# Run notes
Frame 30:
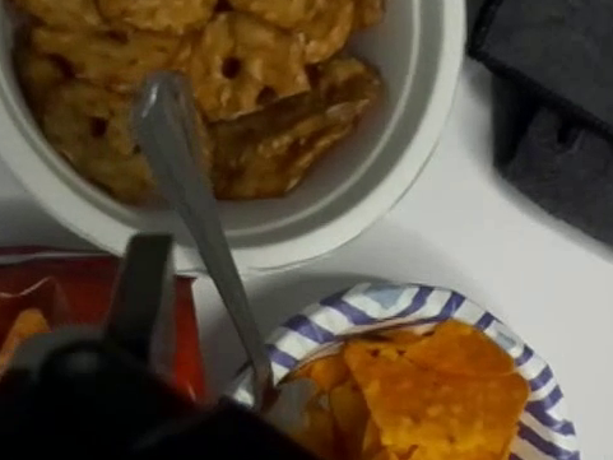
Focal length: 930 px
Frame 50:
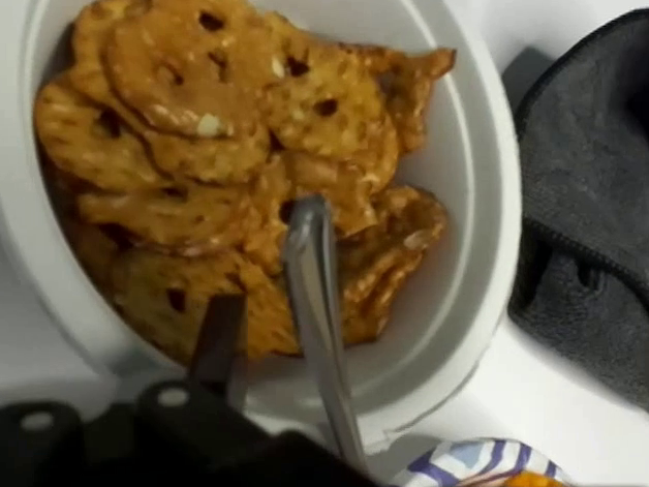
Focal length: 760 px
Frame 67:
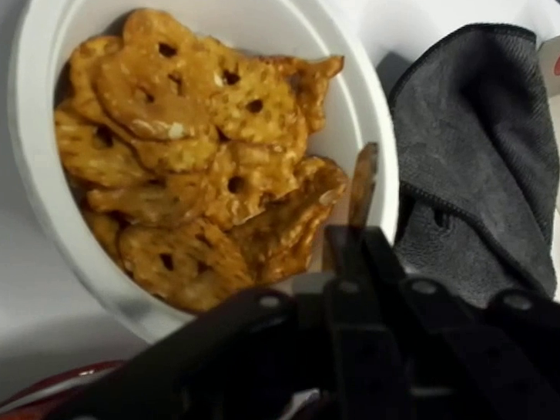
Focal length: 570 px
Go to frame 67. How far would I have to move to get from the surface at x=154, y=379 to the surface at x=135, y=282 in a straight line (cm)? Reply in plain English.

From the surface at x=154, y=379 to the surface at x=135, y=282 it is 7.9 centimetres.

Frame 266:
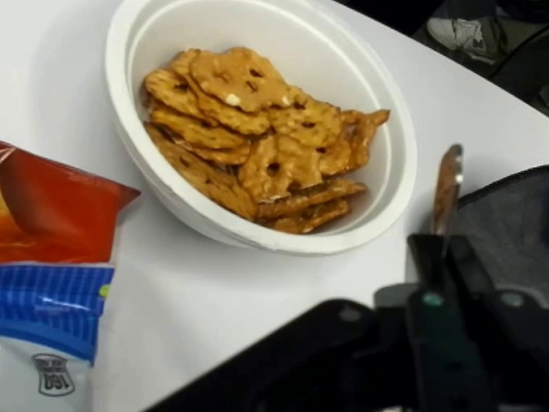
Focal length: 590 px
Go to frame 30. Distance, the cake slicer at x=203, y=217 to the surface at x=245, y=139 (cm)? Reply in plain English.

Taking depth into account, the cake slicer at x=203, y=217 and the surface at x=245, y=139 are 5.6 centimetres apart.

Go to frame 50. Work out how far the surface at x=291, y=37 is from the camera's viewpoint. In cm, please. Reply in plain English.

Along the camera's viewing axis, the surface at x=291, y=37 is 22.2 centimetres out.

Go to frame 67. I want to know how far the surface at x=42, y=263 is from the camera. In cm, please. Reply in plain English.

The picture puts the surface at x=42, y=263 at a depth of 19.0 centimetres.

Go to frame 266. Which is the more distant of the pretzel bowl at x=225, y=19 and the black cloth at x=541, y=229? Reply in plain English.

Comparing how far the pretzel bowl at x=225, y=19 and the black cloth at x=541, y=229 are from the camera, the farther is the black cloth.

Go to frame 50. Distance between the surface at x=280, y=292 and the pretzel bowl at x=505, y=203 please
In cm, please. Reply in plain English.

The pretzel bowl at x=505, y=203 lies at a distance from the surface at x=280, y=292 of about 7.2 centimetres.

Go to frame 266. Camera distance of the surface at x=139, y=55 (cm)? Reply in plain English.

In camera coordinates, the surface at x=139, y=55 has a depth of 26.9 centimetres.

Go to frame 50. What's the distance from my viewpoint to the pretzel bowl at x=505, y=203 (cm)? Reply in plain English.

Looking through the camera, the pretzel bowl at x=505, y=203 is about 22.5 centimetres away.

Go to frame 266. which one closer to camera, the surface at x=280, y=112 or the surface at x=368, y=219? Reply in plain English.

Of the two, the surface at x=280, y=112 and the surface at x=368, y=219, the one nearest the camera is the surface at x=368, y=219.

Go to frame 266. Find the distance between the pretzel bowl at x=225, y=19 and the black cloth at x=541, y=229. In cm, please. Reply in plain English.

The vector from the pretzel bowl at x=225, y=19 to the black cloth at x=541, y=229 has a length of 23.8 centimetres.

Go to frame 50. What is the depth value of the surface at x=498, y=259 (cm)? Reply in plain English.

The picture puts the surface at x=498, y=259 at a depth of 21.8 centimetres.

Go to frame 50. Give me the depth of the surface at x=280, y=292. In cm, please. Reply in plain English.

The surface at x=280, y=292 sits 21.0 centimetres from the camera.

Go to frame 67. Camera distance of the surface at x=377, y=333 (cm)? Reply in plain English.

The distance between the lens and the surface at x=377, y=333 is 10.4 centimetres.

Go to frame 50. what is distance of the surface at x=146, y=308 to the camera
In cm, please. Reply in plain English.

Measured from the camera, the surface at x=146, y=308 is 17.4 centimetres away.

